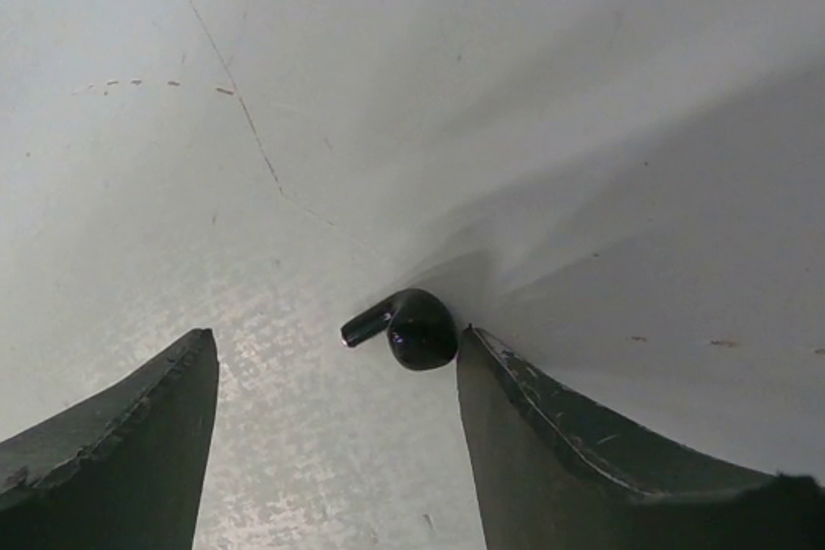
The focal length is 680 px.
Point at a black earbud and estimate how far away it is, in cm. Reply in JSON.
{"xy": [411, 314], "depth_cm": 15.2}
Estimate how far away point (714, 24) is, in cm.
11.3
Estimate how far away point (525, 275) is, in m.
0.141
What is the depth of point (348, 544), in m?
0.186
